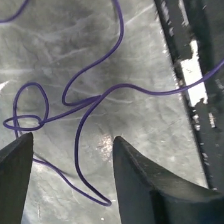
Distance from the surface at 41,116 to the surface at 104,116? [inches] About 1.7 inches
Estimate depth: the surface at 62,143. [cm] About 16.9 centimeters
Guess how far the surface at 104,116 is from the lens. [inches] About 6.4 inches
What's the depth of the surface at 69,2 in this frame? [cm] About 13.7 centimeters
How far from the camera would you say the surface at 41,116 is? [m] About 0.163 meters
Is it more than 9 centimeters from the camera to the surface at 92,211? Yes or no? Yes
